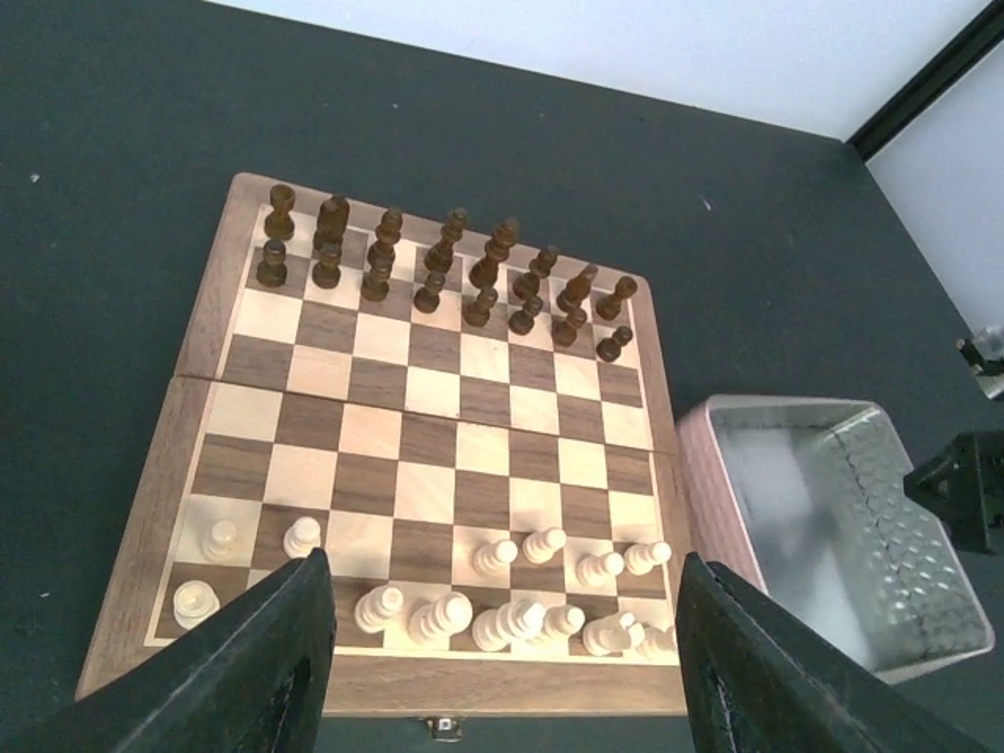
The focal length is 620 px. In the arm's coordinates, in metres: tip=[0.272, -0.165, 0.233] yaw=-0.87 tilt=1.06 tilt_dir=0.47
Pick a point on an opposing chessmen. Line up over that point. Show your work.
Opposing chessmen: pixel (612, 345)
Going straight down, the gripper lands at: (317, 705)
Error right in the picture ≈ 0.143 m
Error up in the picture ≈ 0.208 m
Picture right, in the arm's axes = (cos(yaw), sin(yaw)) = (cos(-0.87), sin(-0.87)) = (0.645, -0.764)
Picture up, in the arm's axes = (-sin(yaw), cos(yaw)) = (0.764, 0.645)
Move = error right · picture right + error up · picture up = 0.143 · (0.645, -0.764) + 0.208 · (0.764, 0.645) = (0.251, 0.025) m
New position = tip + move = (0.272, -0.165) + (0.251, 0.025) = (0.523, -0.140) m
Distance to move = √(0.251² + 0.025²) = 0.252 m
Lined up to begin with (within 0.02 m)? 0.252 ≥ 0.02, so no
